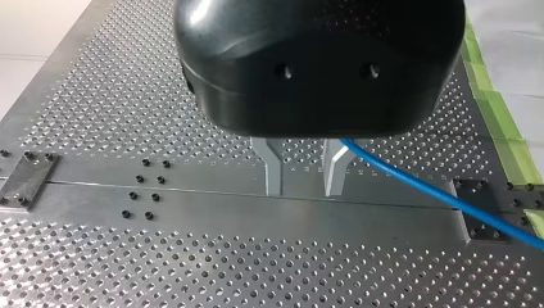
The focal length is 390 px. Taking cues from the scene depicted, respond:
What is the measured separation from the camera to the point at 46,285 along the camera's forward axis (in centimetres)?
45.2

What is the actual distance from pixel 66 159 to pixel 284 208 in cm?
33.1

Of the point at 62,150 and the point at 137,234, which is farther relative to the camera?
the point at 62,150

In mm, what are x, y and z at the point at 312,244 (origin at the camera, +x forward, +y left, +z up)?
(495, -46, -100)

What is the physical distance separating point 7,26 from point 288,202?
1835mm

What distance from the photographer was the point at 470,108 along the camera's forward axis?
671mm

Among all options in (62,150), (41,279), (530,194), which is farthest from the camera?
(62,150)

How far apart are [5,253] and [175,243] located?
0.672 ft

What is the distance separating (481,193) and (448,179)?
0.047 meters

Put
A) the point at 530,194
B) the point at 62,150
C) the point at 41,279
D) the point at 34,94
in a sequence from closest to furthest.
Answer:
the point at 41,279
the point at 530,194
the point at 62,150
the point at 34,94

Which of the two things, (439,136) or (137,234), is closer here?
(137,234)

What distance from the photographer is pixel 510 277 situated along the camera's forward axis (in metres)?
0.472

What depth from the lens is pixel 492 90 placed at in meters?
0.704

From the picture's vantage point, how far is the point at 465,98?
27.09 inches

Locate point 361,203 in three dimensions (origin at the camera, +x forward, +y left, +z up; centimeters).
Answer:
(53.8, -11.7, -5.2)

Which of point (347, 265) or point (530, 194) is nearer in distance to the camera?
point (347, 265)

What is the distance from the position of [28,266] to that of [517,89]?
81.5 centimetres

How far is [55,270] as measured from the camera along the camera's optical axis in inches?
18.29

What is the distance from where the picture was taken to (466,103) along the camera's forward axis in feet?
2.229

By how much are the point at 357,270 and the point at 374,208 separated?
97mm

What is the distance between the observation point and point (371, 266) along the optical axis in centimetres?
47.7

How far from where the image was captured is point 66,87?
684 mm

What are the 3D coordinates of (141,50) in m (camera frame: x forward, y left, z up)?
(0.760, 0.262, 0.224)
